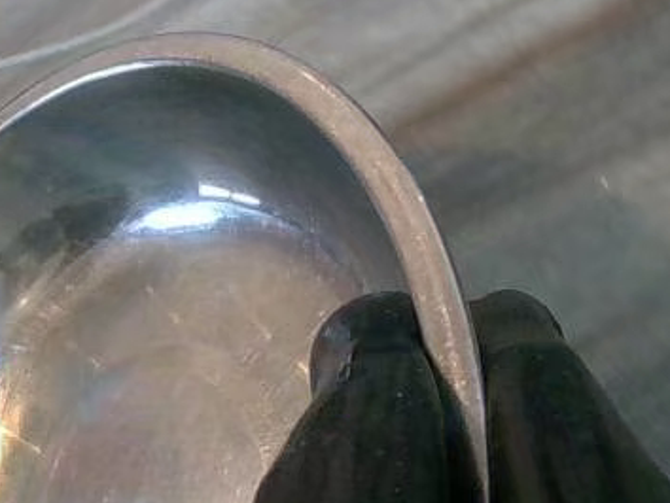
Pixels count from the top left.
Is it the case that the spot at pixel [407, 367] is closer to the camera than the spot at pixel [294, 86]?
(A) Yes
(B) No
(A) Yes
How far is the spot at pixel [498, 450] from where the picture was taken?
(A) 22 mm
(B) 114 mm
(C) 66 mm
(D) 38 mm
(C) 66 mm
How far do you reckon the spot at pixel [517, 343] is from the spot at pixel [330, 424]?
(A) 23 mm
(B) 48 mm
(A) 23 mm
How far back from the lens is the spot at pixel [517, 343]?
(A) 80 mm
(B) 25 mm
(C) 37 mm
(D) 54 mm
(A) 80 mm
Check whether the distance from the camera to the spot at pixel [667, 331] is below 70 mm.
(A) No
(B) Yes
(A) No
